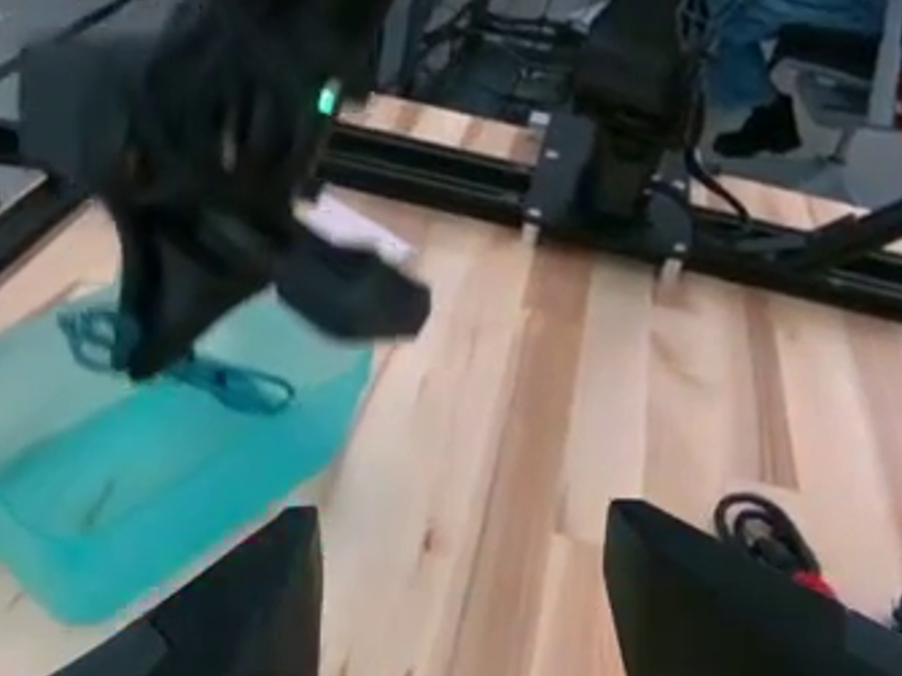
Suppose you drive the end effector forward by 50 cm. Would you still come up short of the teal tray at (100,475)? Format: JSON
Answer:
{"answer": false}
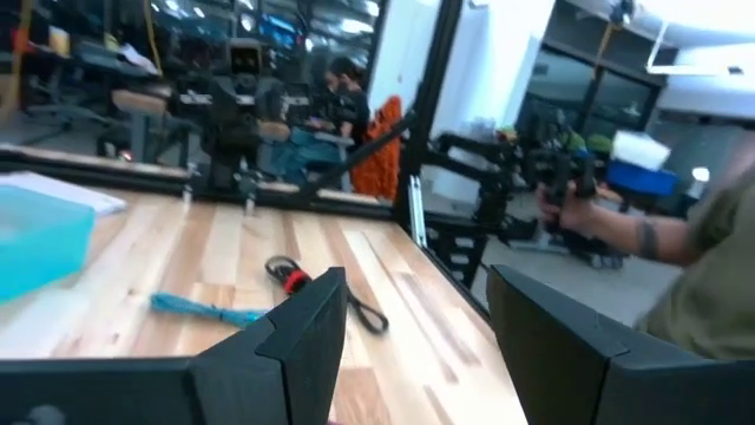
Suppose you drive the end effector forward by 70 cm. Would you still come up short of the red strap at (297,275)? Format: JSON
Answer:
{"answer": false}
